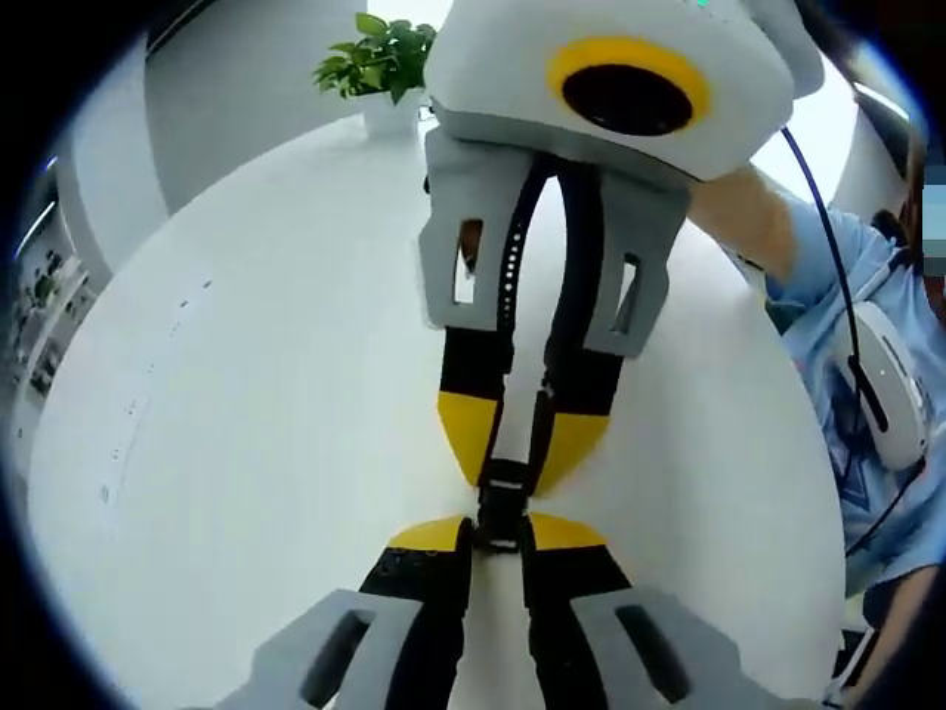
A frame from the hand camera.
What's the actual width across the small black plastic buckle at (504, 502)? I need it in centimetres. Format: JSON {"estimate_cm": 2.0}
